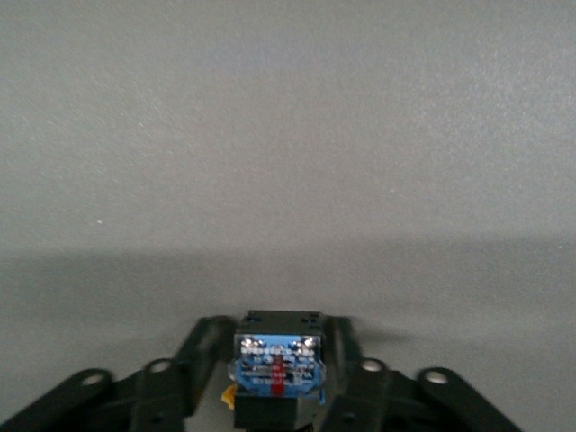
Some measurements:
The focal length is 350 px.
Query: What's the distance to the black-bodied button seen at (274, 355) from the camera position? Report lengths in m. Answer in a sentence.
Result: The black-bodied button seen at (274, 355) appears at a camera distance of 0.125 m.
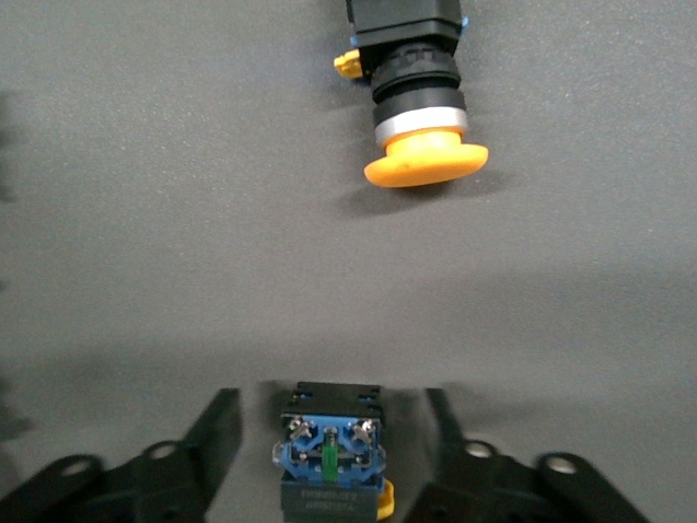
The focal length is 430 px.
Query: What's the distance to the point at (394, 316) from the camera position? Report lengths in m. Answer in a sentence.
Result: The point at (394, 316) appears at a camera distance of 0.155 m.
